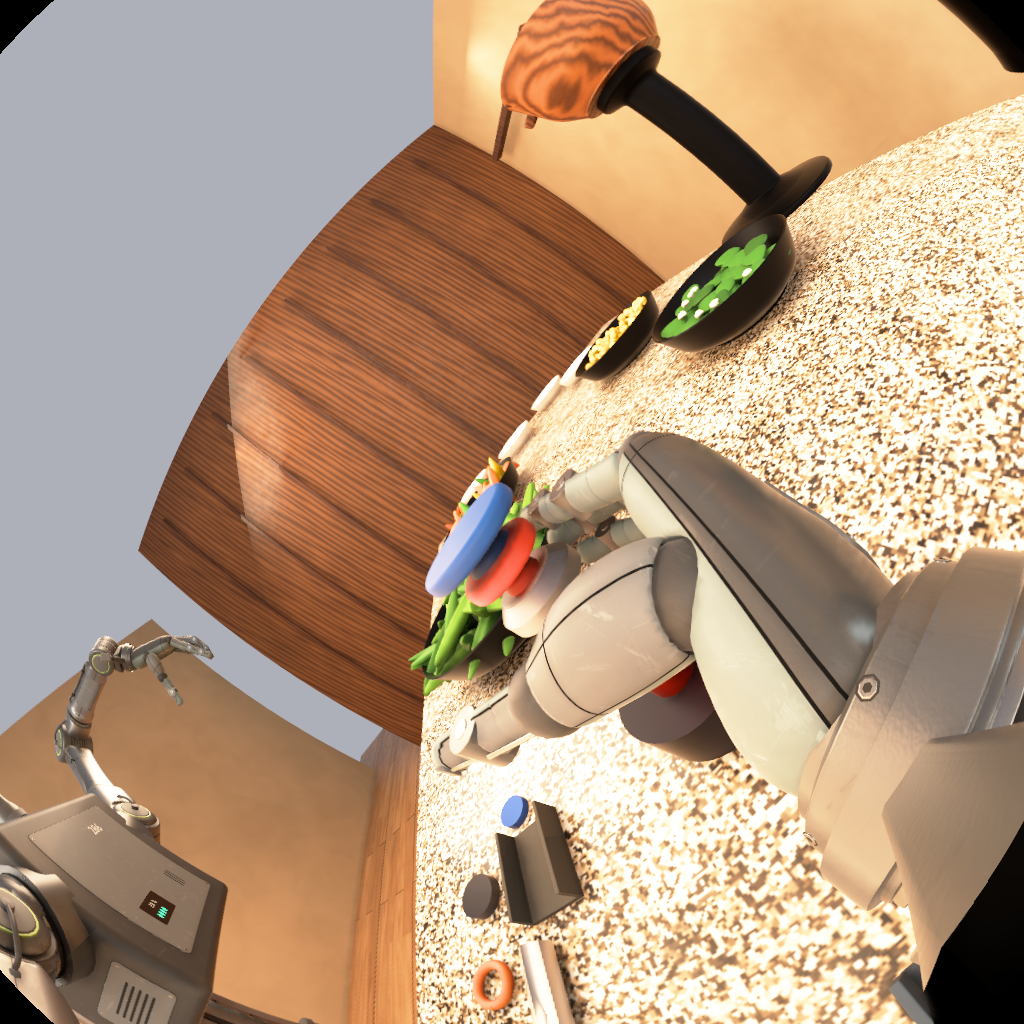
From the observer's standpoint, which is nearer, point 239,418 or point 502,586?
point 502,586

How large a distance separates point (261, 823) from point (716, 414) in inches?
148.23

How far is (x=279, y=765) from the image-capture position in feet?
9.25

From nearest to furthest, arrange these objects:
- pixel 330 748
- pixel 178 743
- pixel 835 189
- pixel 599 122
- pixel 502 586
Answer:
1. pixel 502 586
2. pixel 835 189
3. pixel 599 122
4. pixel 178 743
5. pixel 330 748

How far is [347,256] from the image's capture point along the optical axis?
7.264 feet

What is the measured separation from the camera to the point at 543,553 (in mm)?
217

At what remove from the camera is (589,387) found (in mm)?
1303

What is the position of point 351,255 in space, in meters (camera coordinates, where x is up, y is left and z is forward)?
(1.684, 1.054, 2.217)

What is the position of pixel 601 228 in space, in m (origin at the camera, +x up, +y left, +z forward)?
(2.003, -0.632, 2.406)

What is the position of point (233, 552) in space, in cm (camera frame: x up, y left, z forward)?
(-28.3, 194.3, 243.1)

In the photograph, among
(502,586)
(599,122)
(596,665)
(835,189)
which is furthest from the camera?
(599,122)

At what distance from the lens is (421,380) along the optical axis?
2.44m

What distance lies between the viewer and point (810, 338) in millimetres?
379

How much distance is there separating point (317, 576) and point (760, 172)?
2962 millimetres

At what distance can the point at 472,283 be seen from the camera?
2.37 metres

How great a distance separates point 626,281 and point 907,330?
106.80 inches

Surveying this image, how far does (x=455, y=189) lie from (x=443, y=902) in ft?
10.74

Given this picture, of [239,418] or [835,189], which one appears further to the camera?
[239,418]

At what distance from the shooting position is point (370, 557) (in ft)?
8.47

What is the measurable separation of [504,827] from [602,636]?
384 mm

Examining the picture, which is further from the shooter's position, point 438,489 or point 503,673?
point 438,489

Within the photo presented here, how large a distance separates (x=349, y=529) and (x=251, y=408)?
1.06 m

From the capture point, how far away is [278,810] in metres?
2.38
